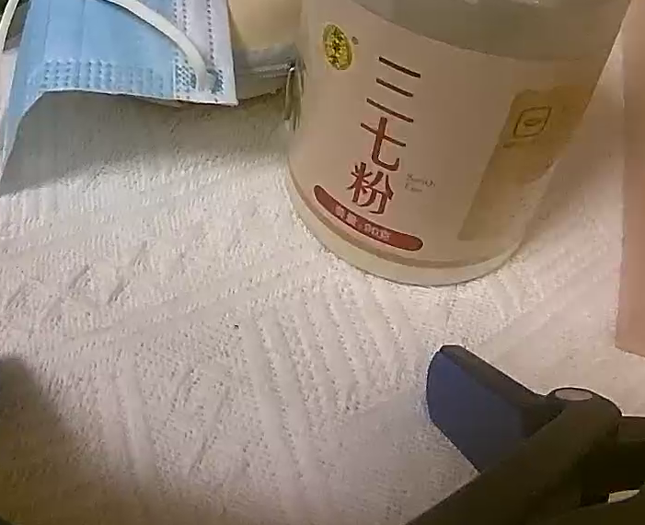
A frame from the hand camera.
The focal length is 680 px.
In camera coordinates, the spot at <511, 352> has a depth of 17.3 cm.
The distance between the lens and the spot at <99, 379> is 15.3 cm.
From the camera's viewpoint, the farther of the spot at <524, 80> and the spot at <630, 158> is the spot at <630, 158>.
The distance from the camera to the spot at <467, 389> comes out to 12.0 cm.
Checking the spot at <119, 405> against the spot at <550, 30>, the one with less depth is the spot at <550, 30>.
